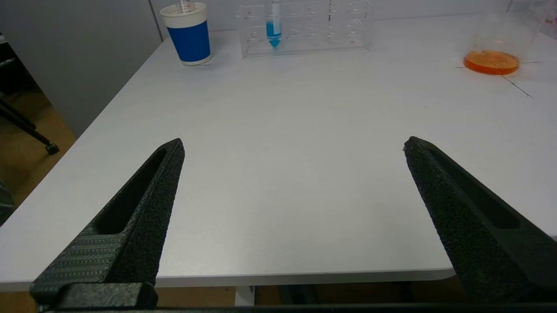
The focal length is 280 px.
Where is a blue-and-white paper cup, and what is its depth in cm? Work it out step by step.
Location: (186, 24)
Endpoints: (170, 36), (207, 32)
Size in the image = sqrt((207 - 170)^2 + (36 - 32)^2) = 37 px
Actual size: about 6.3 cm
Distance = focal length * actual size / size in the image = 280 * 6.3 / 37 = 47.7 cm
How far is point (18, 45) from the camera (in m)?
0.77
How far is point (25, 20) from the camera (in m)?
0.72
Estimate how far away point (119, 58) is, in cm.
77.6
